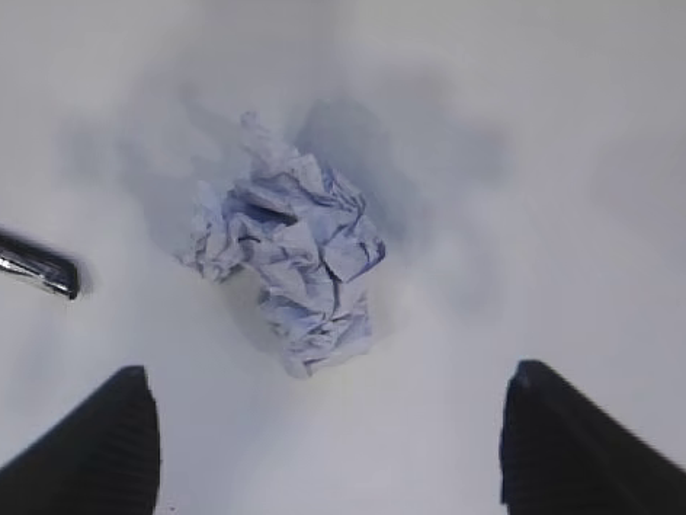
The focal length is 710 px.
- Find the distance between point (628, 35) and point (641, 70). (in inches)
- around 0.6 inches
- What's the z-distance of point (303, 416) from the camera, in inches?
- around 10.6 inches
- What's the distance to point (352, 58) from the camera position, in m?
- around 0.270 metres
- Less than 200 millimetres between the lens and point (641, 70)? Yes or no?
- no
